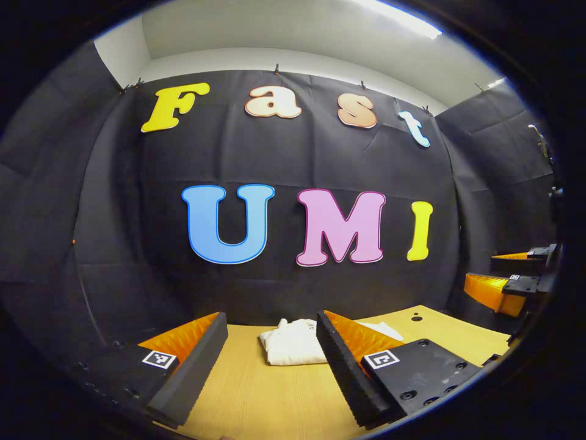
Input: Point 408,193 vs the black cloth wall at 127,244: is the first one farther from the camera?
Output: Yes.
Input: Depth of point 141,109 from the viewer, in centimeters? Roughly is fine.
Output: Approx. 58 centimeters.
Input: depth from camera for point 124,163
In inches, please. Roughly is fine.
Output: Approx. 23 inches.
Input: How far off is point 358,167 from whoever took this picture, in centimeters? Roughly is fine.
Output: Approx. 74 centimeters.
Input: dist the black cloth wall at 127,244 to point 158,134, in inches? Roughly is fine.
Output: Approx. 22 inches.
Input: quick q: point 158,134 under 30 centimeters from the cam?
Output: No.
